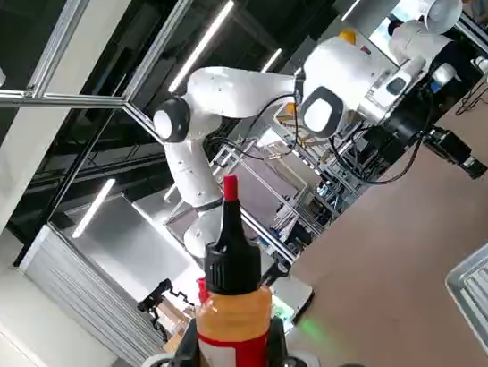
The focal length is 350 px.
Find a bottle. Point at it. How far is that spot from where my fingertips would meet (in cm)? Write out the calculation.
Where the fingertips would meet: pixel (238, 332), depth ≈ 15.6 cm
Bottle: pixel (233, 317), depth ≈ 12.1 cm
Ahead = object depth - fingertip depth = 12.1 - 15.6 = -3.5 cm
Right of the fingertips ≈ 0.0 cm
Down from the fingertips ≈ -1.7 cm
Straight-line distance = sqrt(ahead^2 + right^2 + down^2) = sqrt((-3.5)^2 + 0.0^2 + (-1.7)^2) = 3.9 cm
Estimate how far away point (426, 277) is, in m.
0.580
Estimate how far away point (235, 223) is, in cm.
12.7
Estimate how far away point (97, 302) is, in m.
3.679
